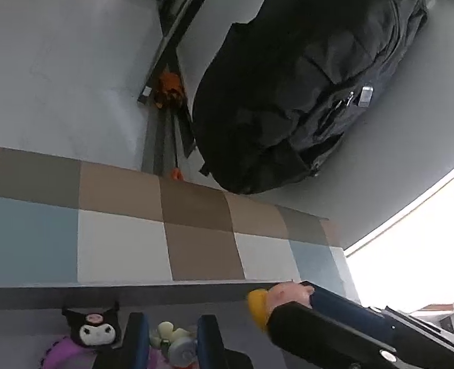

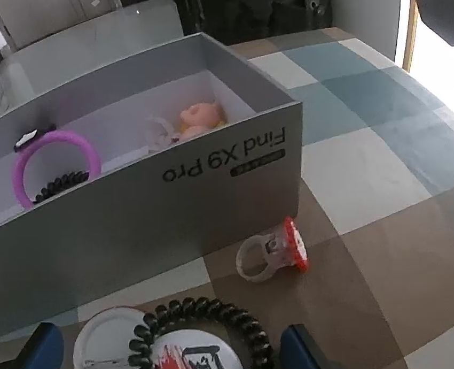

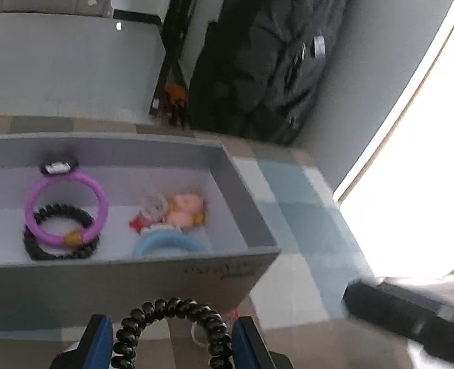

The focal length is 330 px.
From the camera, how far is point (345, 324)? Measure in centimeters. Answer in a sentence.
The z-distance from the camera to point (345, 324) is 23.1 centimeters.
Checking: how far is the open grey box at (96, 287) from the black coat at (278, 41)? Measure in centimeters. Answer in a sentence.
distance from the open grey box at (96, 287) to the black coat at (278, 41) is roughly 44.3 centimeters
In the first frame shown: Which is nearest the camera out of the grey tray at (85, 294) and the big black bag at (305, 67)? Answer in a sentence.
Measured from the camera, the closer of the grey tray at (85, 294) and the big black bag at (305, 67) is the grey tray.
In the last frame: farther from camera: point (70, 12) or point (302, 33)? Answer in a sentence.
Between point (70, 12) and point (302, 33), the more distant from the lens is point (70, 12).
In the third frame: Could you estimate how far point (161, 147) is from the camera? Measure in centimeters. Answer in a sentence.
Relative to the camera, point (161, 147) sits at a depth of 21.6 centimeters.
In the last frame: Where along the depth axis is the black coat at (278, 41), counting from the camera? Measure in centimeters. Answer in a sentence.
Measured from the camera, the black coat at (278, 41) is 46.2 centimeters away.
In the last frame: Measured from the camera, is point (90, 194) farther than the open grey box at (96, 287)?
yes
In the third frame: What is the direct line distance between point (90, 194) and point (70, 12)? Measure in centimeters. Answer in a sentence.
The estimated distance from point (70, 12) to point (90, 194) is 237.5 centimeters.
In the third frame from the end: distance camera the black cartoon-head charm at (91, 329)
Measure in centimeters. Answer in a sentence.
The camera is separated from the black cartoon-head charm at (91, 329) by 11.0 centimeters.
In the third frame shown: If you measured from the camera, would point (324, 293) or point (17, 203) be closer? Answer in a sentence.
Out of point (324, 293) and point (17, 203), closest to the camera is point (17, 203).
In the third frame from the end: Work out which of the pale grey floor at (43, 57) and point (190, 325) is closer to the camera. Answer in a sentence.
Weighing the pale grey floor at (43, 57) against point (190, 325) for camera distance, the nearer is point (190, 325).
